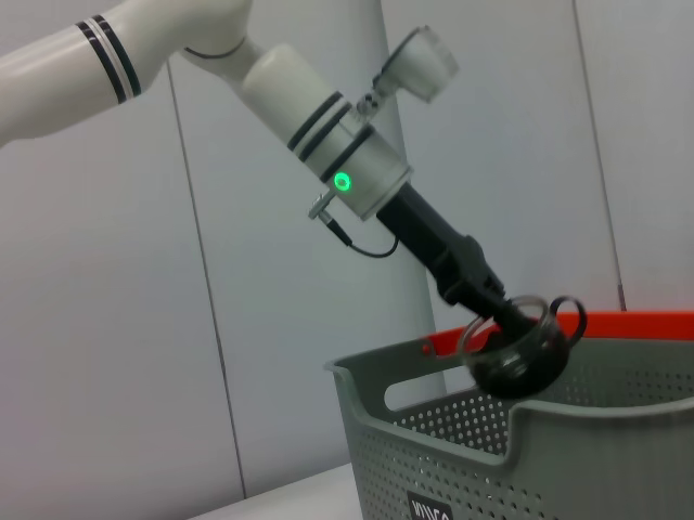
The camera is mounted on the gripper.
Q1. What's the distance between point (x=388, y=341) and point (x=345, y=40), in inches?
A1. Approximately 18.2 inches

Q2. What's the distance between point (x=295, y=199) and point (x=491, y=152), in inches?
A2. Approximately 11.8 inches

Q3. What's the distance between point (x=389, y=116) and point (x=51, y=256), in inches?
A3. Approximately 20.5 inches

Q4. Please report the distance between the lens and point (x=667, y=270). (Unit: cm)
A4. Approximately 57.0 centimetres

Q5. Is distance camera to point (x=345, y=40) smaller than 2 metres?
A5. Yes

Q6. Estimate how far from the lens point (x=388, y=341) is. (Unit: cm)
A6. Approximately 100.3 centimetres

